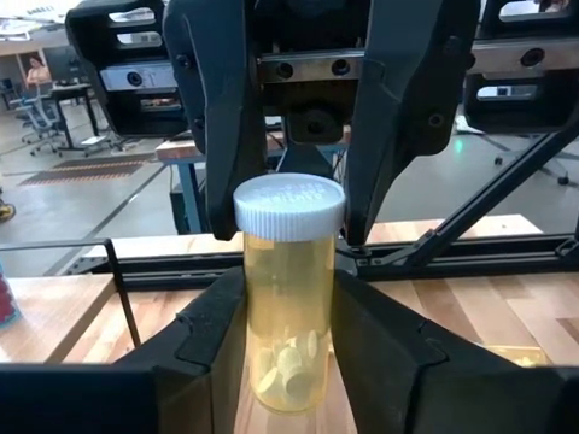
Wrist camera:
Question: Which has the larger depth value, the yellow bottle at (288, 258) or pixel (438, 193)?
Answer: pixel (438, 193)

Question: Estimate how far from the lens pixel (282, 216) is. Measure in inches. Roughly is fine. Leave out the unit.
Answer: 3

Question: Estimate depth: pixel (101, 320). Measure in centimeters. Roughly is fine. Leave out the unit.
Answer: 50

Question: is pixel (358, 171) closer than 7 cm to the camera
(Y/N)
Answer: N

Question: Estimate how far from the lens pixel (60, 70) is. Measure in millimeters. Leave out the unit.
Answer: 4634

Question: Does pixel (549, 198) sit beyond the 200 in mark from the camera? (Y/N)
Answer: N

